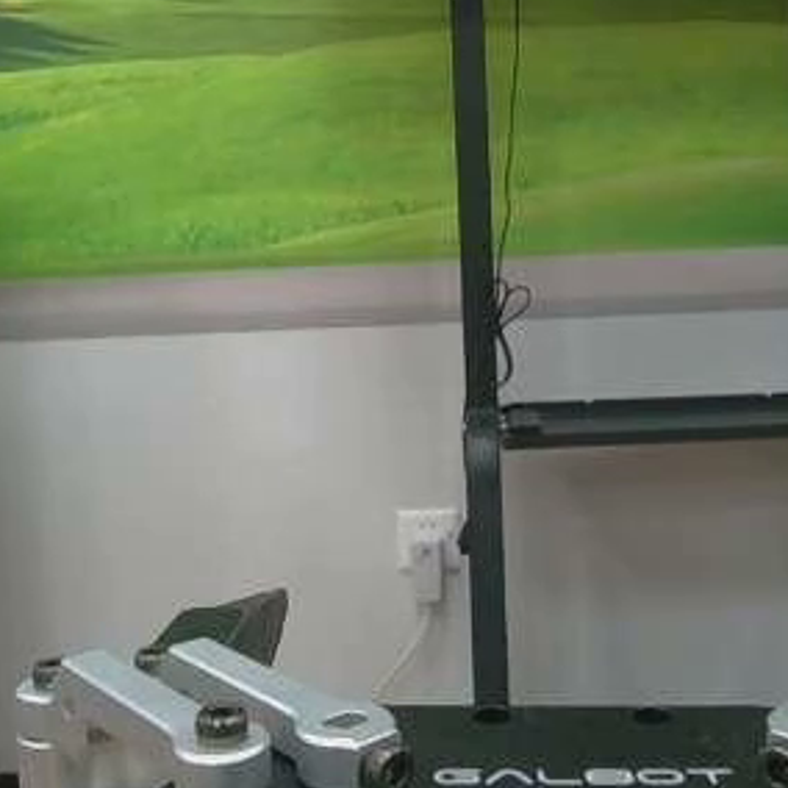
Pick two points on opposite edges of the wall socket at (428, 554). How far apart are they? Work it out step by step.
True span ≈ 12.5 cm
Edges: (428, 511), (428, 603)
Span in the image = 603 − 511 = 92 px
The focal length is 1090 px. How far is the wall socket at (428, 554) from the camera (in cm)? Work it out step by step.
Distance = focal length × true span ÷ span in the image = 1090 × 12.5 ÷ 92 = 148.1 cm
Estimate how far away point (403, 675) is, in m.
1.541
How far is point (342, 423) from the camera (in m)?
1.510
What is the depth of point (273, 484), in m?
1.523
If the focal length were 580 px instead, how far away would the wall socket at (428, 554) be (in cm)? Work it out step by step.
Distance = focal length × true span ÷ span in the image = 580 × 12.5 ÷ 92 = 78.8 cm
